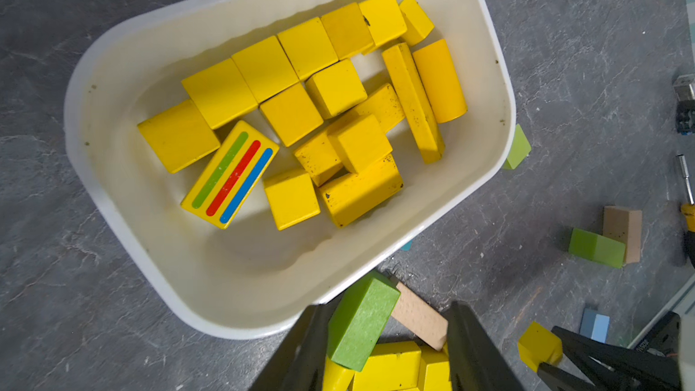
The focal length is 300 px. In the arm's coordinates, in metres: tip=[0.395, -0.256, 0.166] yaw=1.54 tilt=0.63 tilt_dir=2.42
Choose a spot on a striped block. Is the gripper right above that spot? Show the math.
Striped block: pixel (219, 192)
Where the gripper would land: (303, 224)
Offset right in the image: about -0.054 m
Offset up in the image: about 0.028 m
Image right, in the arm's axes = (cos(yaw), sin(yaw)) = (cos(1.54), sin(1.54)) = (0.031, 1.000)
Image up, in the arm's axes = (-sin(yaw), cos(yaw)) = (-1.000, 0.031)
Move = offset right * image right + offset up * image up = -0.054 * (0.031, 1.000) + 0.028 * (-1.000, 0.031) = (-0.030, -0.053) m
Target = tip + move = (0.395, -0.256) + (-0.030, -0.053) = (0.365, -0.309) m
Length of the move = sqrt((-0.030)^2 + (-0.053)^2) = 0.061 m
Lined up (within 0.02 m)? 0.061 >= 0.02, so no
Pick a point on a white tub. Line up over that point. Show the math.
White tub: pixel (237, 279)
Where the gripper would land: (303, 224)
Offset right in the image: about -0.044 m
Offset up in the image: about -0.026 m
Image right, in the arm's axes = (cos(yaw), sin(yaw)) = (cos(1.54), sin(1.54)) = (0.031, 1.000)
Image up, in the arm's axes = (-sin(yaw), cos(yaw)) = (-1.000, 0.031)
Move = offset right * image right + offset up * image up = -0.044 * (0.031, 1.000) + (-0.026) * (-1.000, 0.031) = (0.025, -0.045) m
Target = tip + move = (0.395, -0.256) + (0.025, -0.045) = (0.420, -0.301) m
Length of the move = sqrt(0.025^2 + (-0.045)^2) = 0.051 m
Lined up before the move (within 0.02 m)? 0.051 >= 0.02, so no
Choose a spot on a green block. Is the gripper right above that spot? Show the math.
Green block: pixel (361, 315)
Where the gripper would land: (303, 224)
Offset right in the image: about 0.037 m
Offset up in the image: about -0.061 m
Image right, in the arm's axes = (cos(yaw), sin(yaw)) = (cos(1.54), sin(1.54)) = (0.031, 1.000)
Image up, in the arm's axes = (-sin(yaw), cos(yaw)) = (-1.000, 0.031)
Move = offset right * image right + offset up * image up = 0.037 * (0.031, 1.000) + (-0.061) * (-1.000, 0.031) = (0.062, 0.035) m
Target = tip + move = (0.395, -0.256) + (0.062, 0.035) = (0.457, -0.221) m
Length of the move = sqrt(0.062^2 + 0.035^2) = 0.071 m
Lined up (within 0.02 m)? 0.071 >= 0.02, so no
